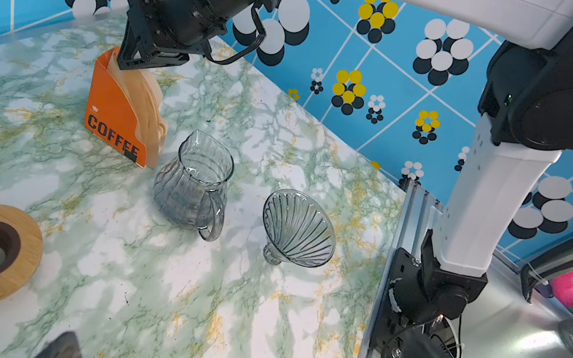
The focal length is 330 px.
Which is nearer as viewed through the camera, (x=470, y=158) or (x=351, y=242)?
(x=470, y=158)

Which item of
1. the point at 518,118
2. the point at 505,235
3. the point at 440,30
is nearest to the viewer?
the point at 518,118

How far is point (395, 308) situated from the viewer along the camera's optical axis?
21.75 inches

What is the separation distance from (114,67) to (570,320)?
93.6cm

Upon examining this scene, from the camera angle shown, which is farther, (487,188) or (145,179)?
(145,179)

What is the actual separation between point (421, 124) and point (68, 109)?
0.685m

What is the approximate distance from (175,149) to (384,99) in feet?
1.543

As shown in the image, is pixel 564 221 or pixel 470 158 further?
pixel 564 221

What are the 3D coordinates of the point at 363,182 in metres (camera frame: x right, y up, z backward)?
(0.154, -0.003, -0.727)

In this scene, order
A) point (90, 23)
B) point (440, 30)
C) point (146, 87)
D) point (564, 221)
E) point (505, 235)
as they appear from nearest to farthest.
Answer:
point (146, 87)
point (90, 23)
point (440, 30)
point (564, 221)
point (505, 235)

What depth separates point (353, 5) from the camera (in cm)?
68.8

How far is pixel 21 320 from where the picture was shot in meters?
0.306

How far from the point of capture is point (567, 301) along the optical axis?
31.02 inches

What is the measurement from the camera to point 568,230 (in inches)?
29.36

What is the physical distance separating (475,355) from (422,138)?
387mm

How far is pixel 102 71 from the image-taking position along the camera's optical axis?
39.0cm

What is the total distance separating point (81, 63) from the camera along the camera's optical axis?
51.8 cm

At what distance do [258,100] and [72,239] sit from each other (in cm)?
45.7

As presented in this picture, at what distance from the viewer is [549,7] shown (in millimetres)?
253

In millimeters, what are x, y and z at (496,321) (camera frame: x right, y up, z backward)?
(370, -239, -675)

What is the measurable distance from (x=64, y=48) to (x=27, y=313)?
425 mm

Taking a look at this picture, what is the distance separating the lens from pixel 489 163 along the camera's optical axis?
0.353 meters

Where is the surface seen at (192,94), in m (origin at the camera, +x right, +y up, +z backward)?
(-0.186, 0.156, -0.615)
